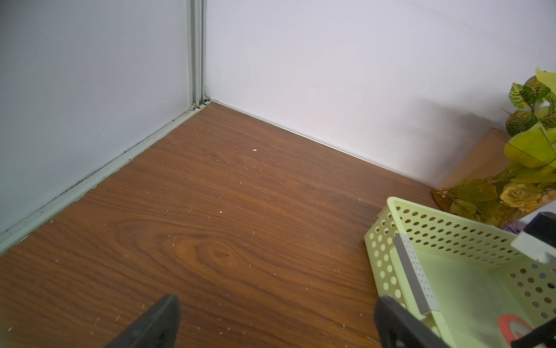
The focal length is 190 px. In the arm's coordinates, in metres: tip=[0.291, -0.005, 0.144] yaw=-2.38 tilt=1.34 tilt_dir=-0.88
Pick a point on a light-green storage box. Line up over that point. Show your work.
Light-green storage box: pixel (485, 283)
Spot straight below the gripper: below the picture
Gap right in the picture ≈ 0.418 m
Gap up in the picture ≈ 0.117 m
Picture right, in the arm's axes = (cos(yaw), sin(yaw)) = (cos(-2.38), sin(-2.38)) = (-0.724, -0.690)
Picture up, in the arm's axes = (-sin(yaw), cos(yaw)) = (0.690, -0.724)
Move = gap right × picture right + gap up × picture up = 0.418 × (-0.724, -0.690) + 0.117 × (0.690, -0.724) = (-0.222, -0.373) m
Goal = tip + move = (0.291, -0.005) + (-0.222, -0.373) = (0.069, -0.378) m
Length of the move = √((-0.222)² + (-0.373)²) = 0.434 m
Already lined up (within 0.02 m)? 0.434 ≥ 0.02, so no
